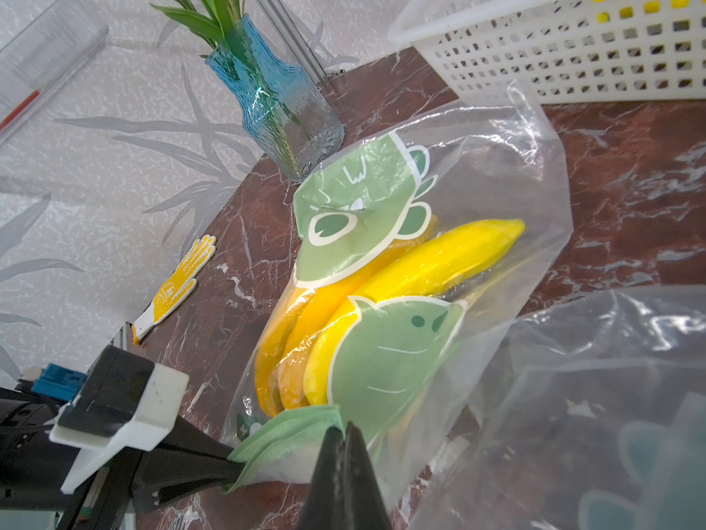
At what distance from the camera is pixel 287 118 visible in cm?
42.0

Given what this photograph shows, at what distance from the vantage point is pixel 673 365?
144mm

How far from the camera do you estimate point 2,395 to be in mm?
195

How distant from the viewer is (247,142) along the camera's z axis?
72.9 centimetres

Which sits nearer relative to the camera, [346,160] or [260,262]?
[346,160]

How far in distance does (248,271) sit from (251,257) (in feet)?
0.094

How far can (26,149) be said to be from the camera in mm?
516

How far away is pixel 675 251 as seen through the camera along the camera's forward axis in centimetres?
16.7

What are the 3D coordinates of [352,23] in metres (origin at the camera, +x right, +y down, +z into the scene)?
(-0.003, -0.452, 0.609)

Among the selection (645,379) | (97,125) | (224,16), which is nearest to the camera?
(645,379)

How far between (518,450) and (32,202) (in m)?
0.805

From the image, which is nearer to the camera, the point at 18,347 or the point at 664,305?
the point at 664,305

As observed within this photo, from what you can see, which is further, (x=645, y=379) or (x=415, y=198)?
(x=415, y=198)

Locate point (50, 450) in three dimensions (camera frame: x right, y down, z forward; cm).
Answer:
(-19.0, 10.8, 18.0)

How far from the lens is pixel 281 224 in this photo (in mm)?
461

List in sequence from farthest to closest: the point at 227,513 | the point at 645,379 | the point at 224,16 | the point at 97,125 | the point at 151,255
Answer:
1. the point at 151,255
2. the point at 97,125
3. the point at 224,16
4. the point at 227,513
5. the point at 645,379

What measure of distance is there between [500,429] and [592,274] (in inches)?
3.95

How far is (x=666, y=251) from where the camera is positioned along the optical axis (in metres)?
0.169

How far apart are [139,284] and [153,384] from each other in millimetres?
636

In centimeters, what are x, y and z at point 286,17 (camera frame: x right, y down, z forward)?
(-15.2, -52.7, 68.5)

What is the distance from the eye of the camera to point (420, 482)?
0.175 meters

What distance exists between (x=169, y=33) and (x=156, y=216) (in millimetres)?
347

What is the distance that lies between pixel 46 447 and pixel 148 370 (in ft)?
0.332
